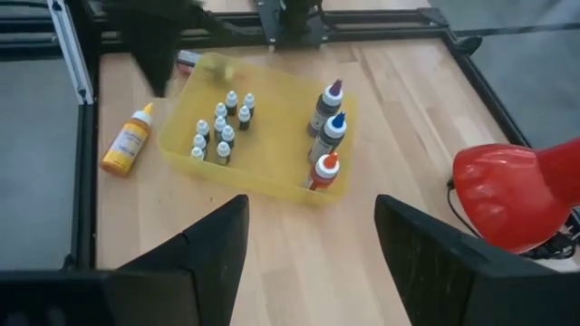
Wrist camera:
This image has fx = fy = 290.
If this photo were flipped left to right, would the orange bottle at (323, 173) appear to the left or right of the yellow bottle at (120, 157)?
Left

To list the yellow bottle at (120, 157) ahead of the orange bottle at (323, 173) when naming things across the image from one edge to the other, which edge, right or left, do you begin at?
Left

